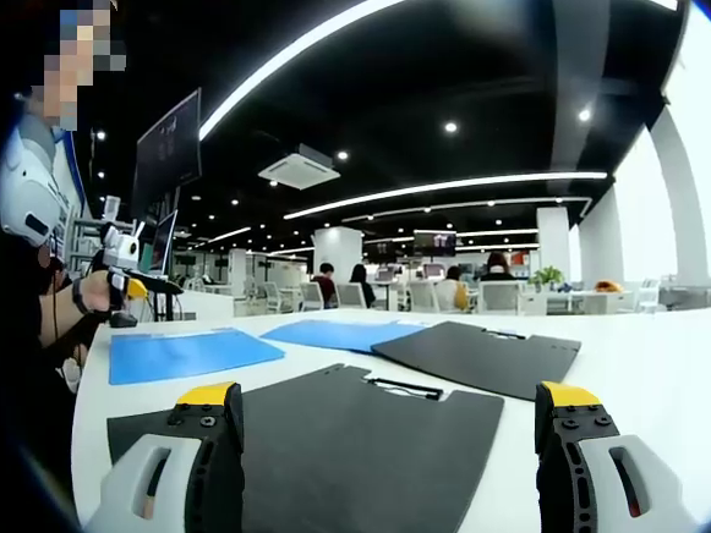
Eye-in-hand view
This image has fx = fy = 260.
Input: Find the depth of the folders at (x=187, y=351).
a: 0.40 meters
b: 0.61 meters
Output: a
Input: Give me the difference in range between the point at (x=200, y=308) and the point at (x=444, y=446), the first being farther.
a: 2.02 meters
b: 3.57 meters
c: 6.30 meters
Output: a
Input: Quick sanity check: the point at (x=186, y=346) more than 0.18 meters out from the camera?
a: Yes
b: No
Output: a
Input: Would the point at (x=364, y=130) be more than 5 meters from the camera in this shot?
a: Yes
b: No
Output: b
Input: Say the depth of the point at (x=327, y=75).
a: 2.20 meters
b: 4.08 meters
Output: a
